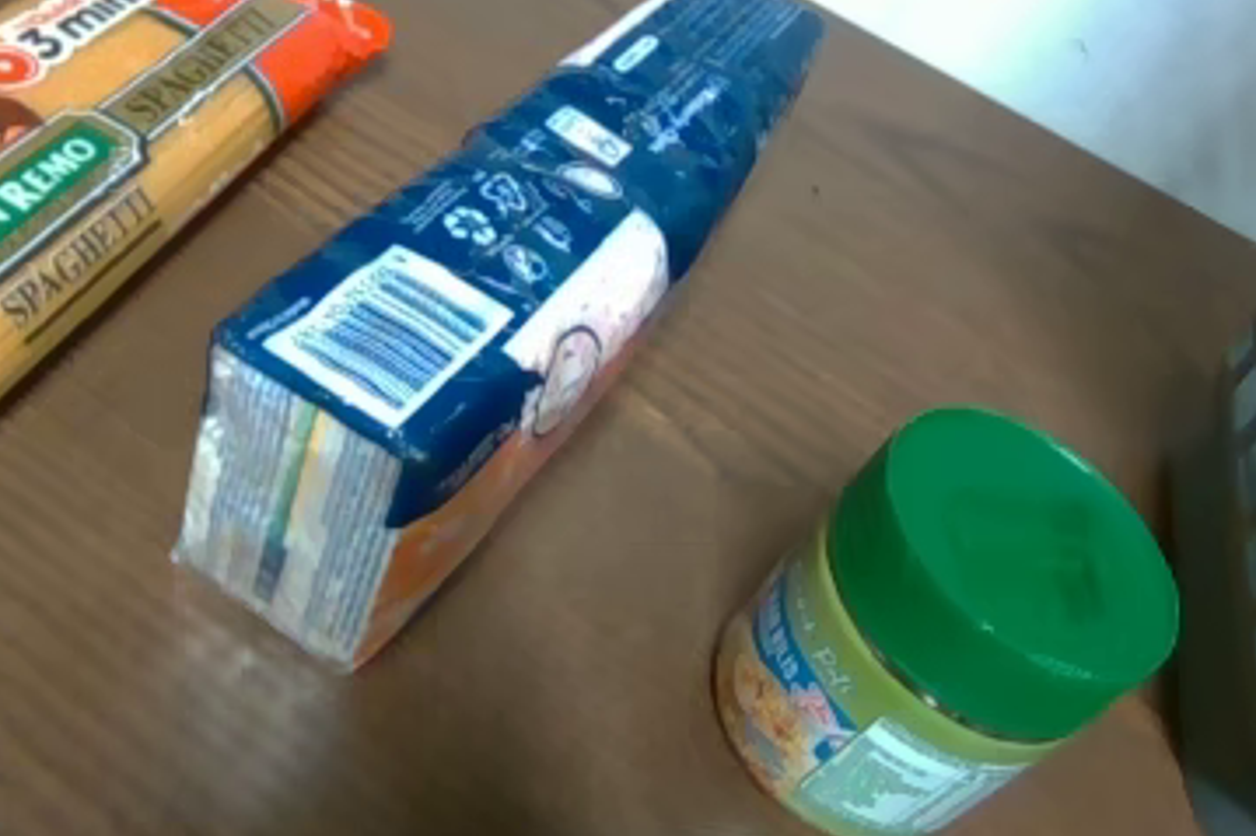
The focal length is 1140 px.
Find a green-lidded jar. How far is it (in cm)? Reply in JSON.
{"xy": [960, 624], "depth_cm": 21.1}
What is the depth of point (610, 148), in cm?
30.1
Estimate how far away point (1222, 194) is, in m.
0.557
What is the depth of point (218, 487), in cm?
23.1
